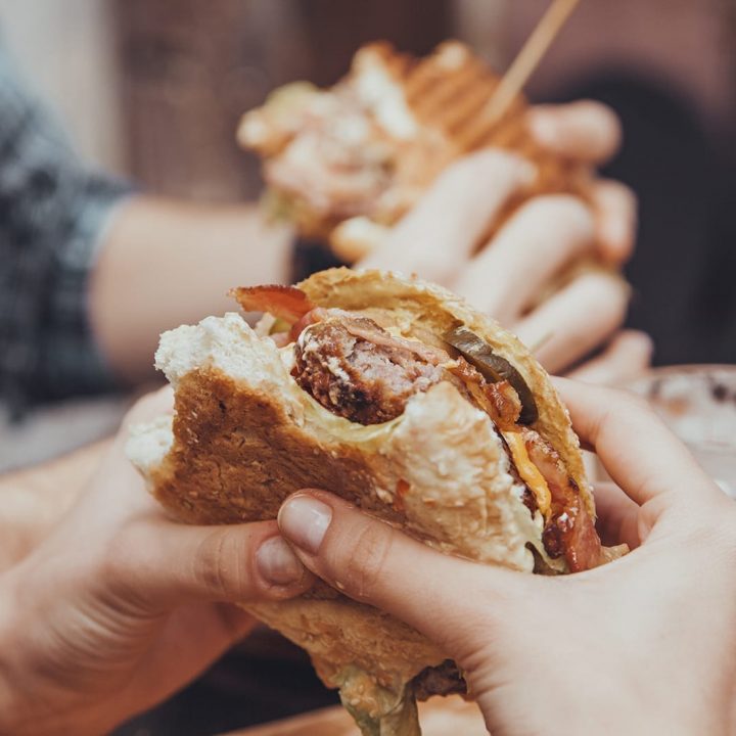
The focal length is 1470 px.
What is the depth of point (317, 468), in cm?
33.0
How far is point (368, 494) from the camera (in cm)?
32.5
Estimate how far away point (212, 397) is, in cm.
32.6
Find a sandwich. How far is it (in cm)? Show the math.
Position in the image: (385, 142)
Edges: (263, 164), (523, 118)
Size in pixels = sqrt((523 - 263)^2 + (164 - 118)^2) = 264 px
Physical size: about 11.2 cm
Depth = focal length * physical size / size in pixels = 1470 * 11.2 / 264 = 62.4 cm
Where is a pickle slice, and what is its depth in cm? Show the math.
Position in the image: (493, 368)
Edges: (452, 329), (538, 413)
Size in pixels = sqrt((538 - 452)^2 + (413 - 329)^2) = 120 px
Physical size: about 2.8 cm
Depth = focal length * physical size / size in pixels = 1470 * 2.8 / 120 = 34.3 cm
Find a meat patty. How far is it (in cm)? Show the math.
Position in the image: (362, 368)
Edges: (296, 356), (438, 382)
Size in pixels = sqrt((438 - 296)^2 + (382 - 356)^2) = 144 px
Physical size: about 3.2 cm
Depth = focal length * physical size / size in pixels = 1470 * 3.2 / 144 = 32.7 cm
